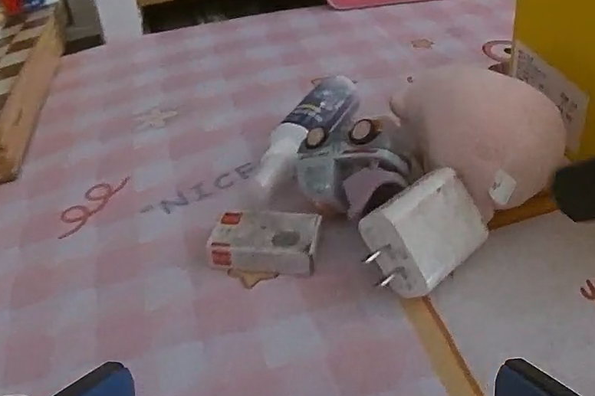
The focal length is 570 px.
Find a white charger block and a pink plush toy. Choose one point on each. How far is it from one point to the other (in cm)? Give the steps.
White charger block: at (428, 230), depth ≈ 25.9 cm
Pink plush toy: at (478, 122), depth ≈ 27.0 cm
Gap in the image plane ≈ 6.0 cm
Depth gap = 27.0 - 25.9 = 1.1 cm
Distance = √(gap in the image plane² + depth gap²) = √(6.0² + 1.1²) = 6.1 cm
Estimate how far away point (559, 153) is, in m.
0.278
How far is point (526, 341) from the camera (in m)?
0.247
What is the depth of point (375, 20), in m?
0.539
